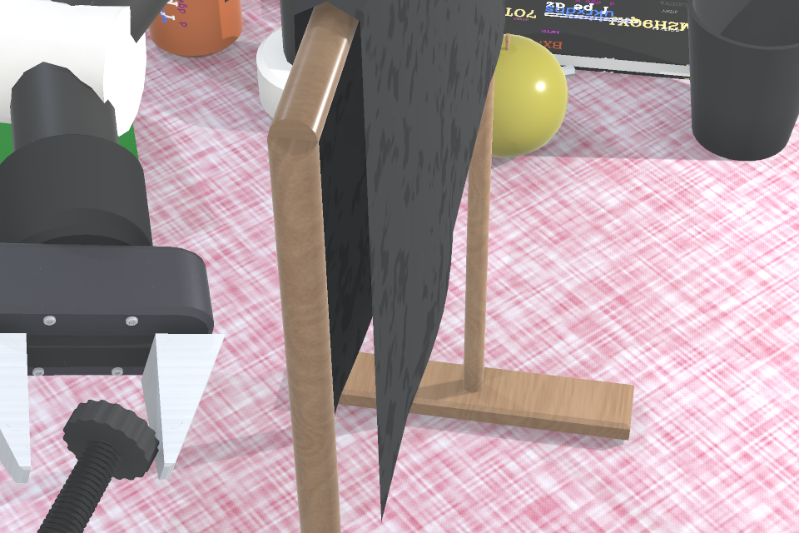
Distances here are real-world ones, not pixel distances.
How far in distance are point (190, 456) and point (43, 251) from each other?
0.542 feet

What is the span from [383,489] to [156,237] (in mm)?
496

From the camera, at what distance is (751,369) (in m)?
0.85

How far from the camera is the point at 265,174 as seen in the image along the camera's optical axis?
3.160ft

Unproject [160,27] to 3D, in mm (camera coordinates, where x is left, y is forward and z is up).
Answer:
(151, 1032, 150)

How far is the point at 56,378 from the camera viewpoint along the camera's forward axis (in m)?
0.85

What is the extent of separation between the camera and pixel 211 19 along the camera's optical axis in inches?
40.32

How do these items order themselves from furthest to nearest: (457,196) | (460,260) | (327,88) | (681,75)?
1. (681,75)
2. (460,260)
3. (457,196)
4. (327,88)

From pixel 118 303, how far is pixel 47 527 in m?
0.10

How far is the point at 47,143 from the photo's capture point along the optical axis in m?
0.71

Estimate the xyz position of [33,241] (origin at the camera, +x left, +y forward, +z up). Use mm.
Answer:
(154, 690, 10)

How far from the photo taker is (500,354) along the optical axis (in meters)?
0.86

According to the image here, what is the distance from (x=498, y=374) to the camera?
0.83 m

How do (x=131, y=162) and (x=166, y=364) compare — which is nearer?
(x=166, y=364)

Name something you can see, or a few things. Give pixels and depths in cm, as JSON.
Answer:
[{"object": "bolt", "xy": [101, 458], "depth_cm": 65.8}]

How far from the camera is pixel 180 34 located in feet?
3.37

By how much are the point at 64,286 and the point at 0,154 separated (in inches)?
10.32

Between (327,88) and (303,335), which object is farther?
(303,335)
